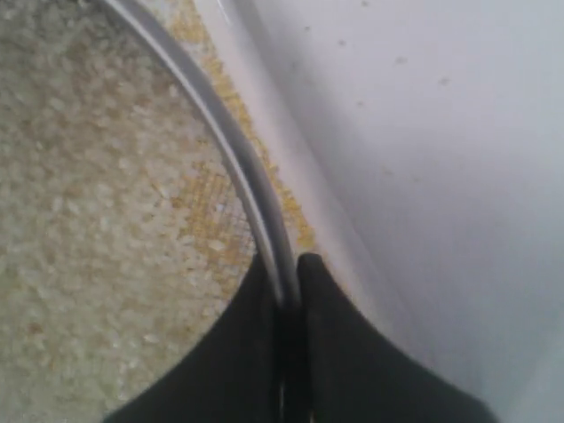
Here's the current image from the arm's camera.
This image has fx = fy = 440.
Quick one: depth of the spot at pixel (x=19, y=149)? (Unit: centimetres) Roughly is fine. 14
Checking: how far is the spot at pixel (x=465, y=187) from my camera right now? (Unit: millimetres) 146
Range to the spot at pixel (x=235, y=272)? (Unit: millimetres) 142
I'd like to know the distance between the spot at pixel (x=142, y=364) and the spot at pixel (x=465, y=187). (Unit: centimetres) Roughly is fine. 12
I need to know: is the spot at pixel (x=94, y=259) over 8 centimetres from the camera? yes
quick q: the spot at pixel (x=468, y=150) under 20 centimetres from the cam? yes
